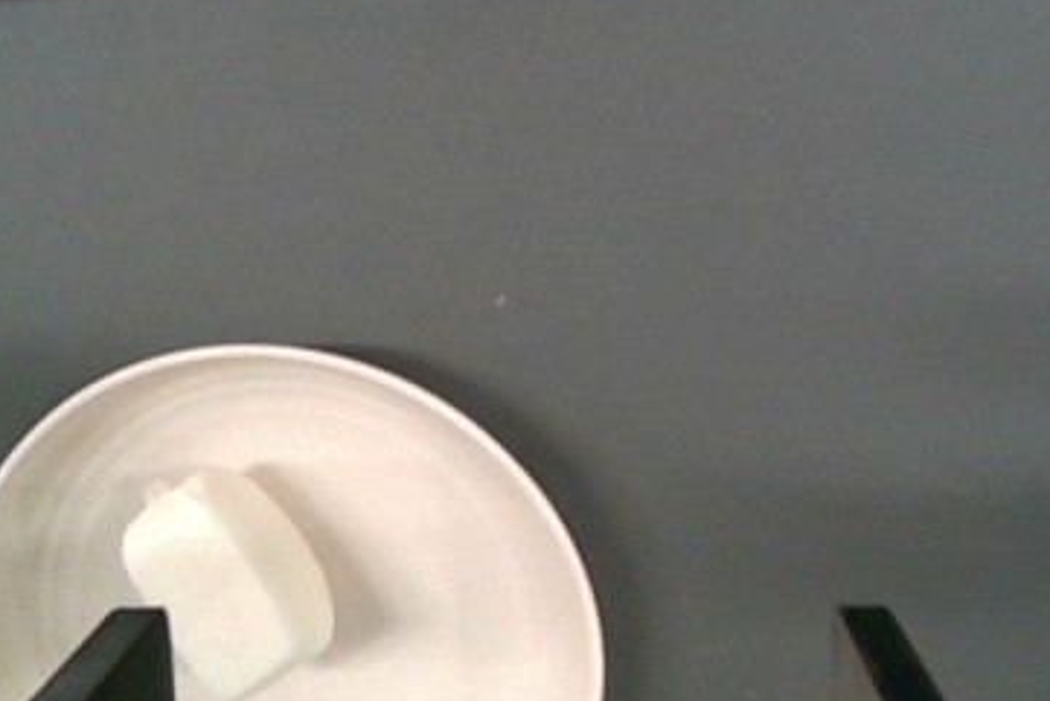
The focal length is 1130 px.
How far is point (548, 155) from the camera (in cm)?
33.6
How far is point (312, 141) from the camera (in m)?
0.339
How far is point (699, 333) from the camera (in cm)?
34.4
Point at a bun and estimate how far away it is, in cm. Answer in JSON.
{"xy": [228, 583], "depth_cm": 31.1}
